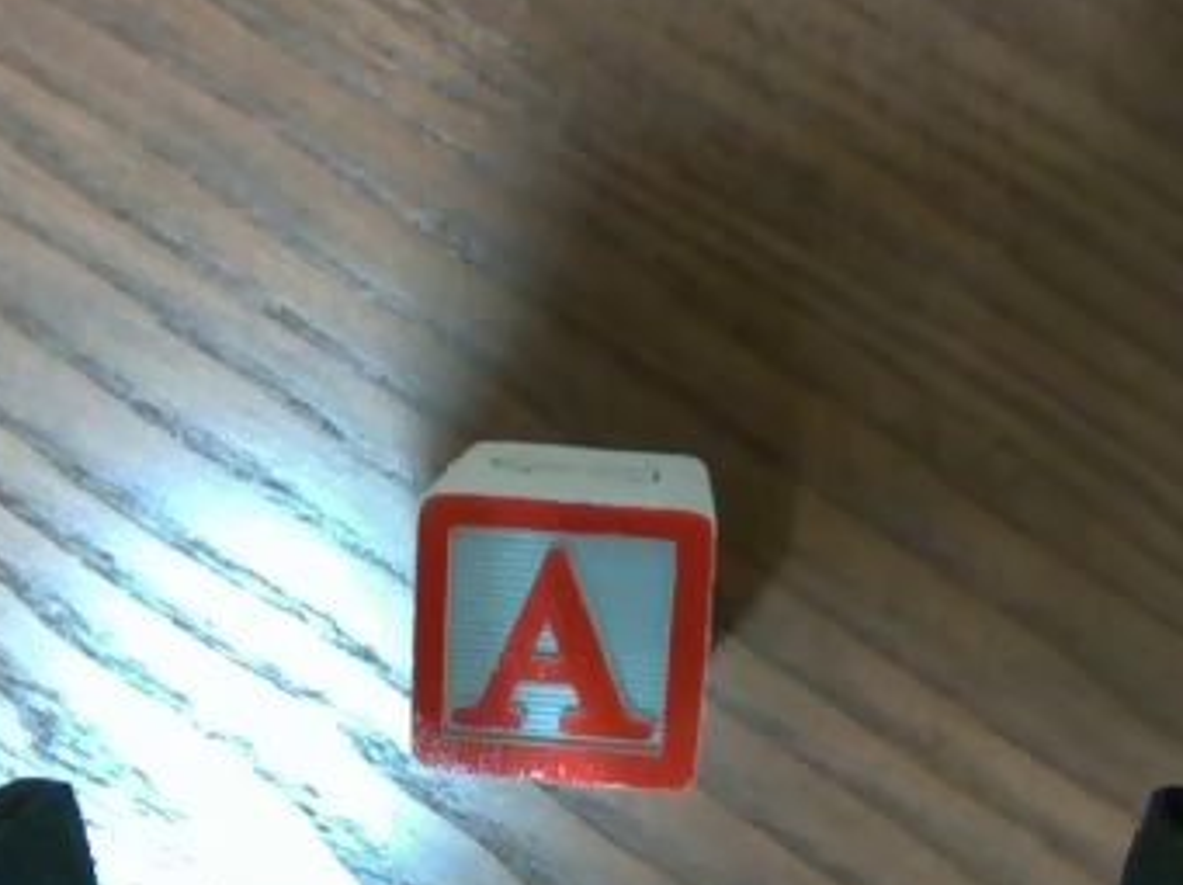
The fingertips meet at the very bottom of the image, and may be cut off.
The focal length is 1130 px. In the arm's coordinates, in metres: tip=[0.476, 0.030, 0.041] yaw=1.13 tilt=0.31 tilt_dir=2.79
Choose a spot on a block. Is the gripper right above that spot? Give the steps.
Block: pixel (567, 532)
Spot straight below the gripper: (590, 750)
Gap right in the picture: about -0.002 m
Gap up in the picture: about 0.023 m
Picture right, in the arm's axes = (cos(yaw), sin(yaw)) = (cos(1.13), sin(1.13)) = (0.427, 0.904)
Picture up, in the arm's axes = (-sin(yaw), cos(yaw)) = (-0.904, 0.427)
Move = gap right * picture right + gap up * picture up = -0.002 * (0.427, 0.904) + 0.023 * (-0.904, 0.427) = (-0.022, 0.008) m
Target = tip + move = (0.476, 0.030) + (-0.022, 0.008) = (0.454, 0.038) m
Length of the move = sqrt((-0.022)^2 + 0.008^2) = 0.023 m
Lined up (within 0.02 m)? 0.023 >= 0.02, so no
